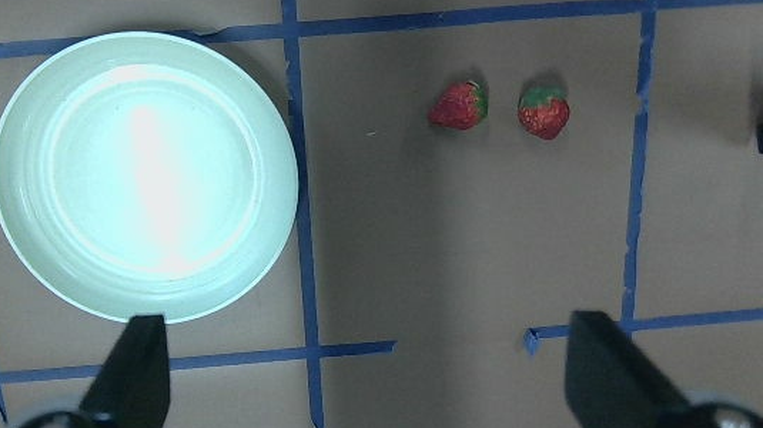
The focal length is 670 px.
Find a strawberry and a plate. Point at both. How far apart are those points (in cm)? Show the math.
Strawberry: at (459, 109), depth: about 42.7 cm
Plate: at (143, 164), depth: about 44.7 cm
Offset in the image plane: about 21.1 cm
Depth offset = 44.7 - 42.7 = 2.0 cm
Distance = sqrt(offset in the image plane^2 + depth offset^2) = sqrt(21.1^2 + 2.0^2) = 21.2 cm
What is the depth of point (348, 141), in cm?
45.7
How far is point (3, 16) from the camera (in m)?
0.424
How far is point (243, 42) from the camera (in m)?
0.435
